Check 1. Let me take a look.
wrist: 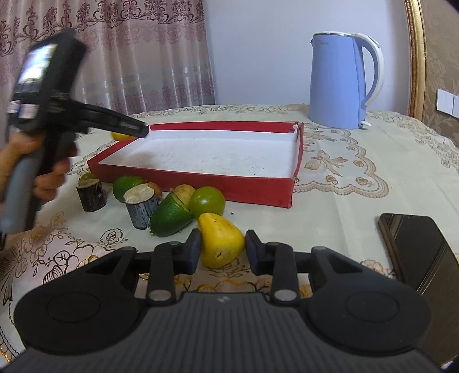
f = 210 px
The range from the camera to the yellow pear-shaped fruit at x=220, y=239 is 13 cm.
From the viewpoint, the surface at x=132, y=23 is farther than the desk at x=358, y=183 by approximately 62 cm.
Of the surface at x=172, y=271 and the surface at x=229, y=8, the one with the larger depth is the surface at x=229, y=8.
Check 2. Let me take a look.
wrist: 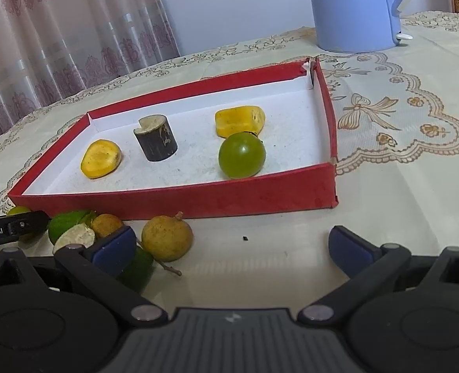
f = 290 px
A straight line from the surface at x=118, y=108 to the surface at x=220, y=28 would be 102 cm long.
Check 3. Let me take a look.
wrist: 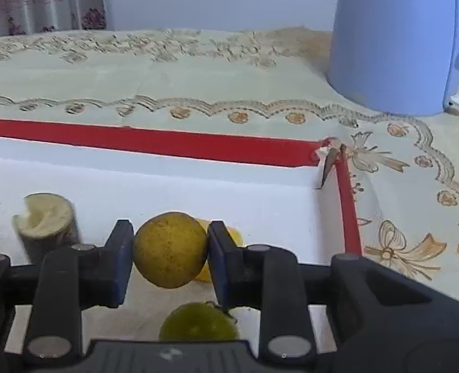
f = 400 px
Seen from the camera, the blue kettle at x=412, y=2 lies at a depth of 33 cm.
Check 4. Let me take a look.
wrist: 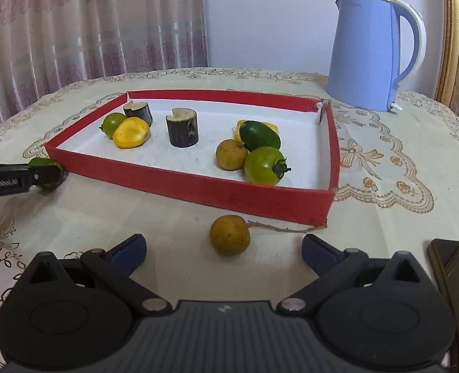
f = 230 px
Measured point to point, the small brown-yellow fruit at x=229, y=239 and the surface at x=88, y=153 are 23 cm apart.
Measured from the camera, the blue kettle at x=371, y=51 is 32 cm away.
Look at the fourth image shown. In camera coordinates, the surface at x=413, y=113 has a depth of 39 cm.
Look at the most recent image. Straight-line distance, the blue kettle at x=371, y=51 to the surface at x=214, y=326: 47 cm.
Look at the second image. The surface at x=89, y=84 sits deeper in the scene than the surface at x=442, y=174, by 86 cm.
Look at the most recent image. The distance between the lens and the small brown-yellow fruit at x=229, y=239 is 14 cm.
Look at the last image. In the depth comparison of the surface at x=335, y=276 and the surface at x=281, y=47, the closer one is the surface at x=335, y=276.
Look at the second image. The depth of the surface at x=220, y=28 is 119 cm.
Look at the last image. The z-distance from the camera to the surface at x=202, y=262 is 15 cm.
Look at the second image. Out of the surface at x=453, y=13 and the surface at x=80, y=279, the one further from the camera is the surface at x=453, y=13.
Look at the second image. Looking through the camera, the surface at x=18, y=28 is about 76 cm away.
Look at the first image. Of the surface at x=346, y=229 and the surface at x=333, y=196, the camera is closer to the surface at x=346, y=229.
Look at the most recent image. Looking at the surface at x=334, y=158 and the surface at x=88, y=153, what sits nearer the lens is the surface at x=334, y=158.
